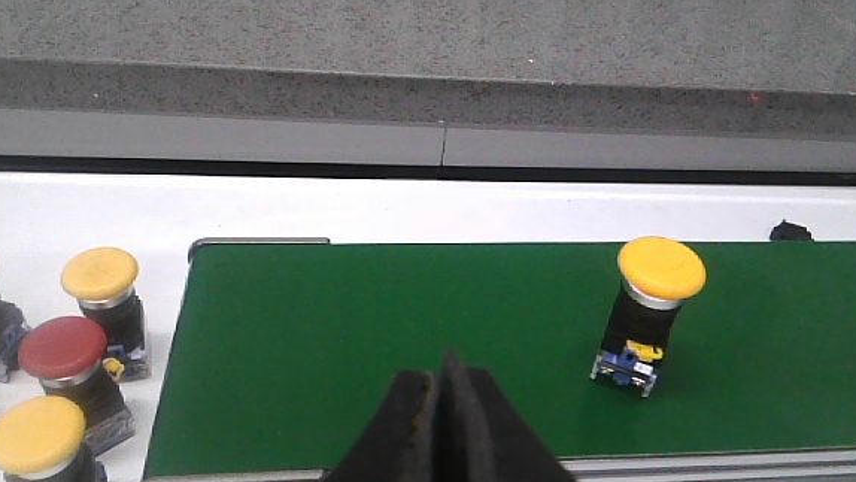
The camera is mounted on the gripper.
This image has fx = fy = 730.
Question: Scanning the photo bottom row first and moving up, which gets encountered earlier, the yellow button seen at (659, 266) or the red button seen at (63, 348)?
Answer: the red button

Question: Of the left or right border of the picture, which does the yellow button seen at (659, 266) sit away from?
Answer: left

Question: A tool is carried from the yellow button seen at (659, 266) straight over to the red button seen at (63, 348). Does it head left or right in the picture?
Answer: left

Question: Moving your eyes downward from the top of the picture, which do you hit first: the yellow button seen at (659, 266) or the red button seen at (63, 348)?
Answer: the yellow button

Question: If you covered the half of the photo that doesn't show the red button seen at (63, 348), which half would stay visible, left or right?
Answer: left

